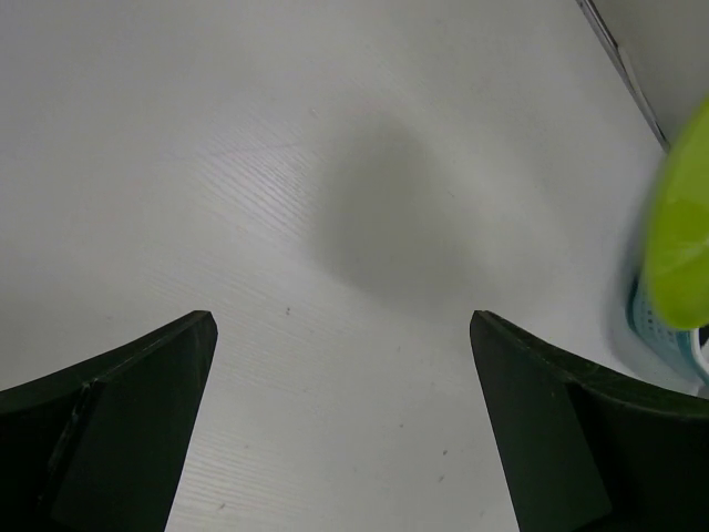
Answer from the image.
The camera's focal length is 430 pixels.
Can you tell how far the surface at <29, 19> is from the camera (inches)? Number only. 8.8
Depth to the surface at <266, 341>, please. Report lengths in inches. Number only. 12.3
distance from camera to the surface at <255, 100> (inches)? Number only. 11.4
I want to know how far the surface at <206, 218> is from the camera. Report lengths in inches. Number only. 11.1
What distance separates the surface at <538, 432> from the camera (inches)? Number only. 3.8
between the surface at <394, 136> and the surface at <153, 358> which is further from camera surface at <394, 136>
